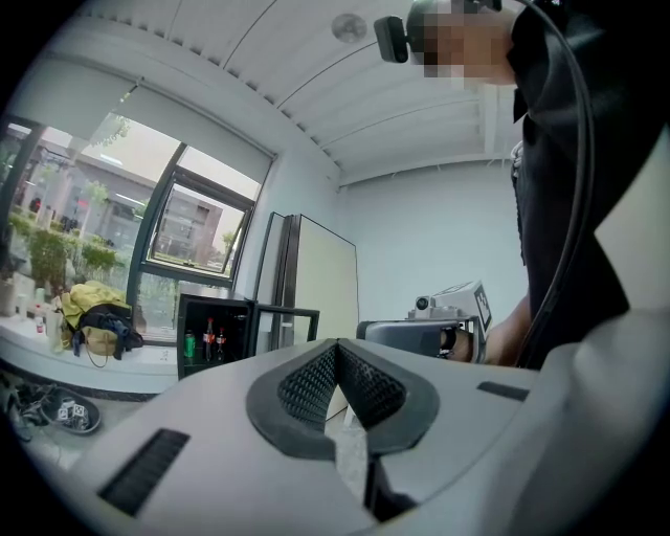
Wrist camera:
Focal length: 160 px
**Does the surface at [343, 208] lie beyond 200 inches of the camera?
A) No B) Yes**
A

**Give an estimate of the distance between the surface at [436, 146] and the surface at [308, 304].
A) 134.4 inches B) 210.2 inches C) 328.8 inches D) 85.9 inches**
D

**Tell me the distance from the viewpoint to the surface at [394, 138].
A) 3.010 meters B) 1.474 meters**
B

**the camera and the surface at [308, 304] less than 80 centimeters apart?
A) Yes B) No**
B

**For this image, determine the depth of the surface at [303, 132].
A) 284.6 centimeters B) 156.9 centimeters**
B

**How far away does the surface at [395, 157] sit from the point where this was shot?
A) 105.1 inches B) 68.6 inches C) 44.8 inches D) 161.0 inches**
B

